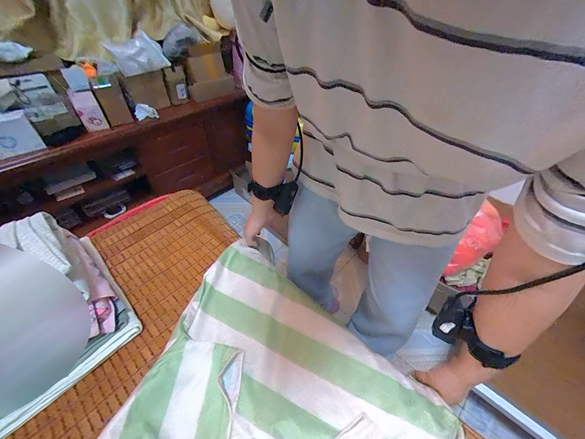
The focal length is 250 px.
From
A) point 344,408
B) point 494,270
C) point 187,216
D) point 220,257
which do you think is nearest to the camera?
point 494,270

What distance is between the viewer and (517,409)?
2.864 feet

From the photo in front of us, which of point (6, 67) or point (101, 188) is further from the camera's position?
point (101, 188)

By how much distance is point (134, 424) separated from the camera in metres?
0.35

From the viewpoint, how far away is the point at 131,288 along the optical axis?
1.797 feet

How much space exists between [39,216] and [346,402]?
650 mm

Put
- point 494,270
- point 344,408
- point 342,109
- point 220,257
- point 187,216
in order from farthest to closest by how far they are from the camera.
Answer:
point 187,216
point 220,257
point 344,408
point 494,270
point 342,109

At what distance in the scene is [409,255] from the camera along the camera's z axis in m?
0.50

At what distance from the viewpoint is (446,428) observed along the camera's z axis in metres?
0.38

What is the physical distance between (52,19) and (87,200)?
0.65m

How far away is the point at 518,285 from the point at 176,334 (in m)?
0.52

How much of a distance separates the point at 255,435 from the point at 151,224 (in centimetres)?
54.5

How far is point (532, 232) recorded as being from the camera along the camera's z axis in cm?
23.6

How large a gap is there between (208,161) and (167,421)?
3.960 ft

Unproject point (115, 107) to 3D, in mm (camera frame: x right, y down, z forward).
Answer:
(-674, -426, 947)

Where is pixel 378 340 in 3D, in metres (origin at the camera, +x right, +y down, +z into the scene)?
(0.217, 0.307, 0.631)

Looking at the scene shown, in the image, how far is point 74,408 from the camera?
15.64 inches

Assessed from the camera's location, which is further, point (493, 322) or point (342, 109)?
point (493, 322)

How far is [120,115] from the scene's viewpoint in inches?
38.22

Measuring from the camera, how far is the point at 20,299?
1.397 feet

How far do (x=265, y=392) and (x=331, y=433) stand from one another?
4.54 inches

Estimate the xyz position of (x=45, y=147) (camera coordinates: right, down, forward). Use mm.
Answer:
(-837, -243, 845)

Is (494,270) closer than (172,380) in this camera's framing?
Yes
